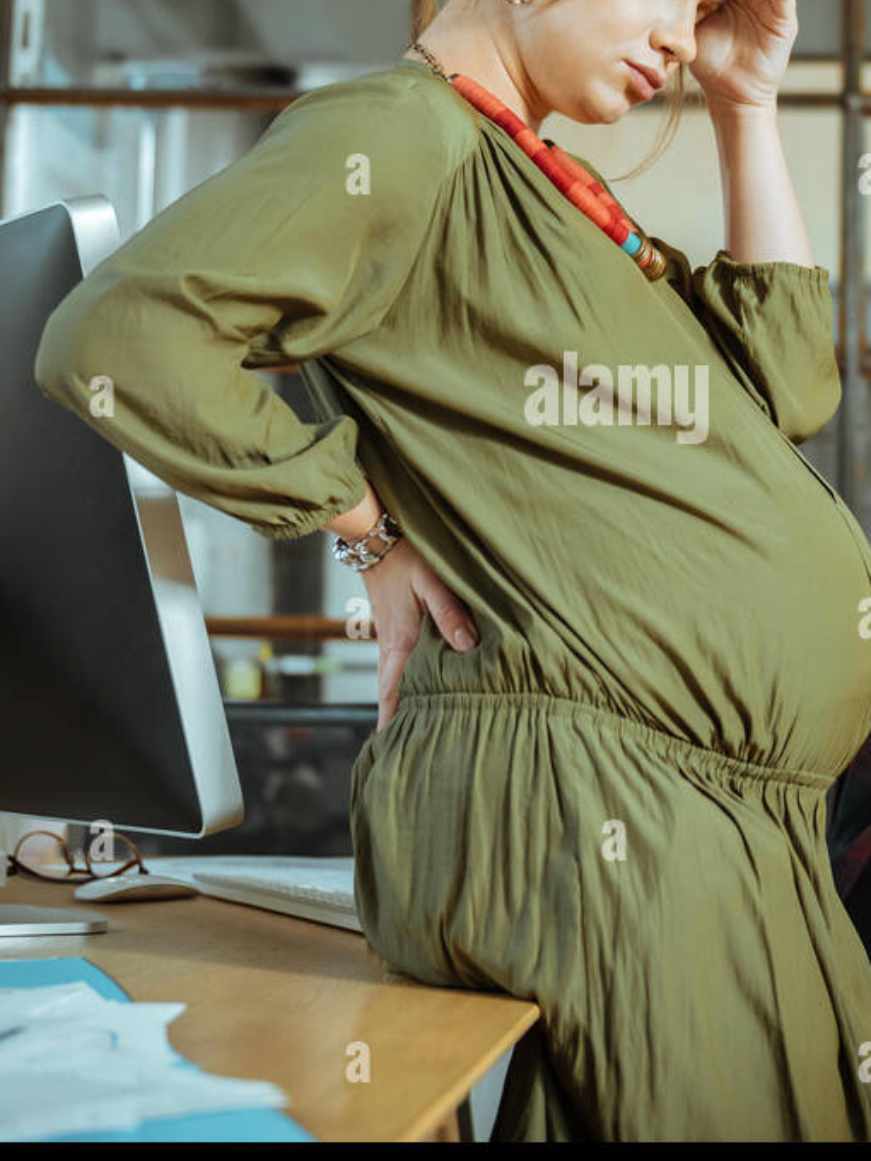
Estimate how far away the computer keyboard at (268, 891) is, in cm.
117.9
